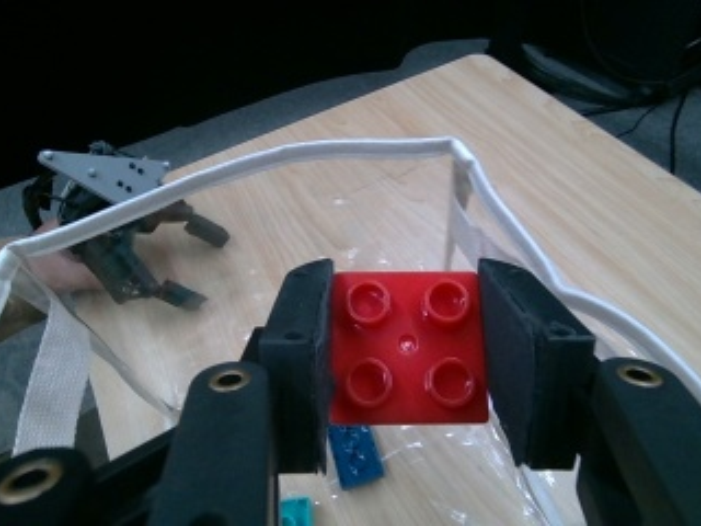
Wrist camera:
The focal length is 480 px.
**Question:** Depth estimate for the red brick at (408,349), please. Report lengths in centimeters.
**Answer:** 10.0 centimeters

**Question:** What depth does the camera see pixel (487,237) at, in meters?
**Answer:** 0.245 meters

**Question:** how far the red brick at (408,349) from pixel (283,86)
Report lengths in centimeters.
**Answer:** 164.4 centimeters

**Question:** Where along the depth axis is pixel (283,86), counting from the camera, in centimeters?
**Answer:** 160.8 centimeters

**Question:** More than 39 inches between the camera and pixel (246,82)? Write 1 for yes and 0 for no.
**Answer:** 1

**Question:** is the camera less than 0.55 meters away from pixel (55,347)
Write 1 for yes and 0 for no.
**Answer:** 1

